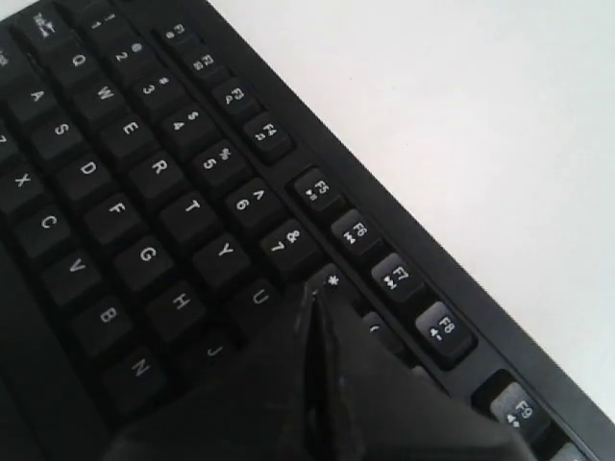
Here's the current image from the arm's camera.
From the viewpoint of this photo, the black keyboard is 0.154m away.
